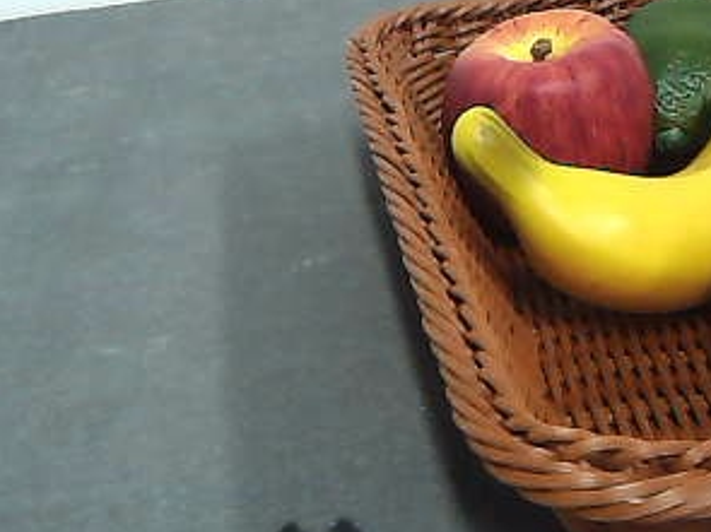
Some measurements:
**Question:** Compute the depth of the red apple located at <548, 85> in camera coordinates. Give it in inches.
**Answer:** about 13.5 inches

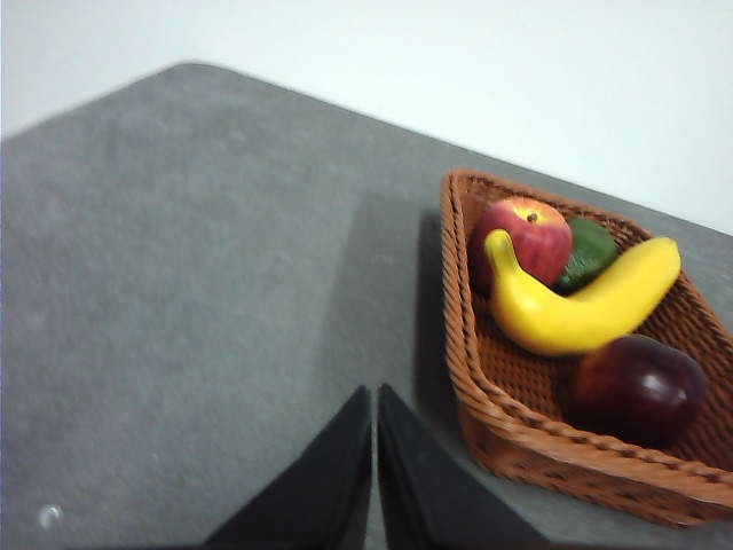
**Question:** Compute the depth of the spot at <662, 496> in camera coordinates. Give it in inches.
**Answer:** about 9.7 inches

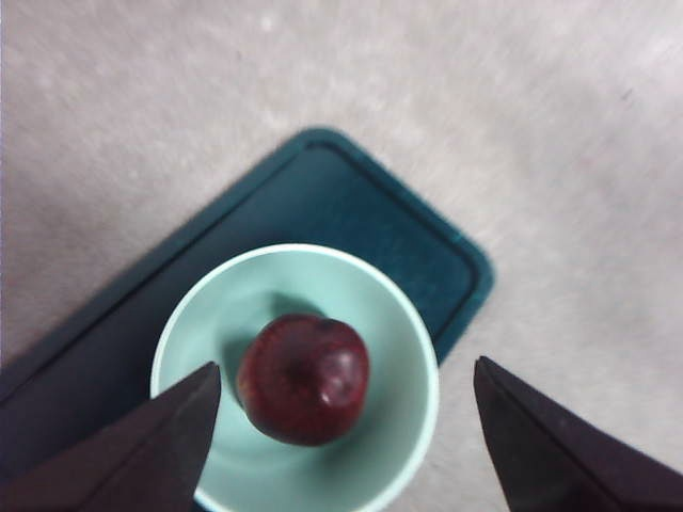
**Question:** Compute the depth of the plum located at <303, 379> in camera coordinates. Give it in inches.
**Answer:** about 8.1 inches

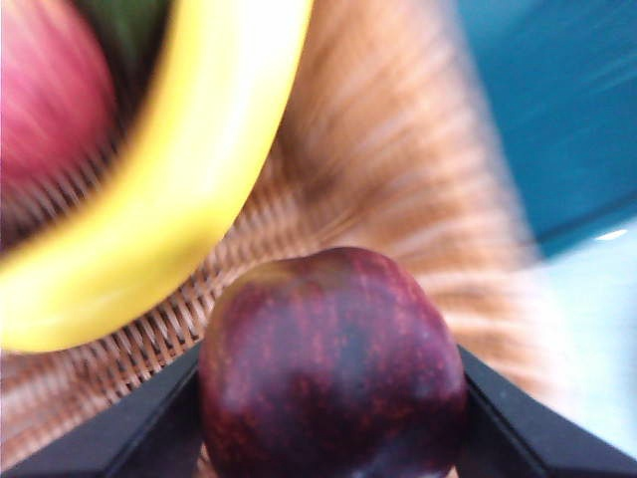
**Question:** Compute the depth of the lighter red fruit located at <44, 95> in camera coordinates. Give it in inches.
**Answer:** about 5.4 inches

